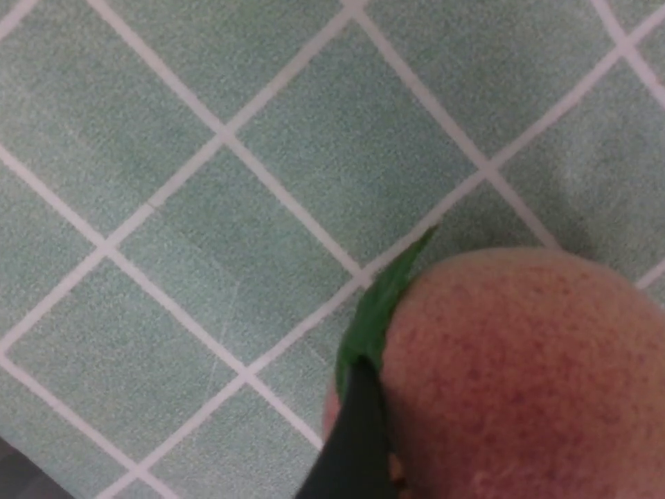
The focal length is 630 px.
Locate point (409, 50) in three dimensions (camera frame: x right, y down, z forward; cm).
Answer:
(1.7, -4.3, 13.9)

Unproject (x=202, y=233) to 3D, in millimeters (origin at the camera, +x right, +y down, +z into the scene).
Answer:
(-30, -4, 146)

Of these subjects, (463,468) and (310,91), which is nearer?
(463,468)

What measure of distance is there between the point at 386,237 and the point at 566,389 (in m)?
0.064

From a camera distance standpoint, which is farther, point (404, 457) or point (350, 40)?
point (350, 40)

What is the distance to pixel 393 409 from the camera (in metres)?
0.102

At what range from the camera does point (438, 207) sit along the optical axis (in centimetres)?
15.0

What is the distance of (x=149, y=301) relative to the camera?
0.490 ft

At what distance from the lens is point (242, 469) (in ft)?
0.543

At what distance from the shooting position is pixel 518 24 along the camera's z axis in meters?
0.139

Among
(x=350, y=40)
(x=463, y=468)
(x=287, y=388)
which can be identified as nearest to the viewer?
(x=463, y=468)

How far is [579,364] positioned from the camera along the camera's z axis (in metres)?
0.098

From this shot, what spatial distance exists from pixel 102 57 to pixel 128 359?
7.1cm

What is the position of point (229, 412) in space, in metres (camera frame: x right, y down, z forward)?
(-0.026, 0.042, 0.160)

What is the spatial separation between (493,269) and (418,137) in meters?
0.043

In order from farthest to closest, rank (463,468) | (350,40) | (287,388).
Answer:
(287,388) > (350,40) > (463,468)

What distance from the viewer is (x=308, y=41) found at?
0.136m

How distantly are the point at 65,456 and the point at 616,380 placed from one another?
5.21 inches

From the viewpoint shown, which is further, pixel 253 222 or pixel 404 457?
pixel 253 222

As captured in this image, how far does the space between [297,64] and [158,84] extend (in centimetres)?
3.0

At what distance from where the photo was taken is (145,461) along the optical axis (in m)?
0.162

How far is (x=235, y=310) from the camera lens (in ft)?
0.499

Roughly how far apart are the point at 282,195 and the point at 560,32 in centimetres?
7.1
